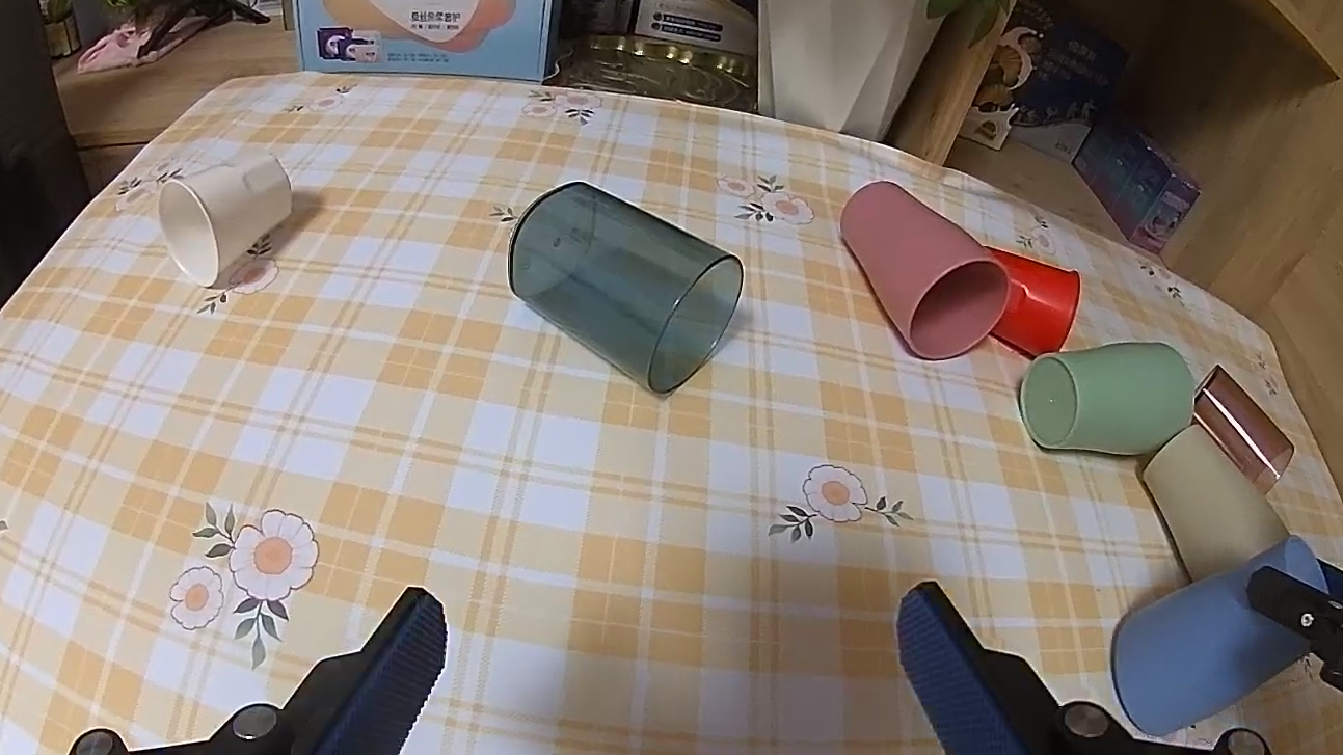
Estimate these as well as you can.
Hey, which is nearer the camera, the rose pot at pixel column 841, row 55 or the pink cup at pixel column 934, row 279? the pink cup
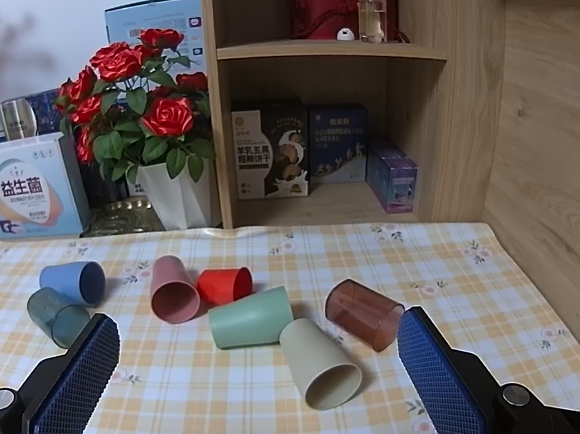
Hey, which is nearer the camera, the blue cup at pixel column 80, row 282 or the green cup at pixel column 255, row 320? the green cup
